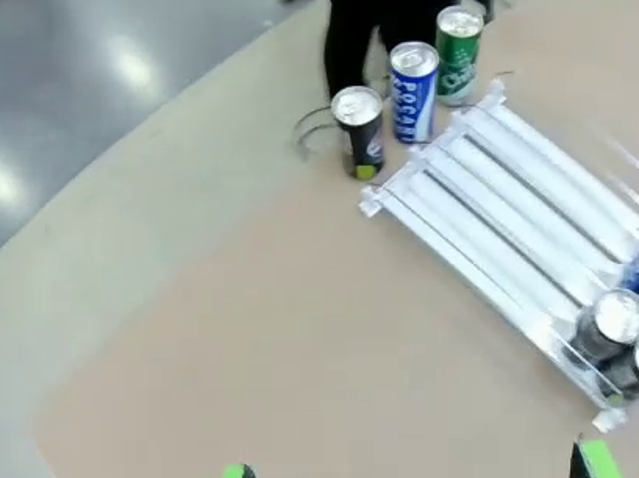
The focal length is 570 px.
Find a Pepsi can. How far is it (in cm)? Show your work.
Location: (413, 58)
Endpoints: (392, 92), (435, 92)
Size in pixels = 435 − 392 = 43 px
Real size ≈ 4.7 cm
Distance = focal length × real size ÷ size in pixels = 570 × 4.7 ÷ 43 = 62.3 cm
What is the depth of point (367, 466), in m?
0.570
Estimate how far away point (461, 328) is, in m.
0.613
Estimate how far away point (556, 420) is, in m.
0.579
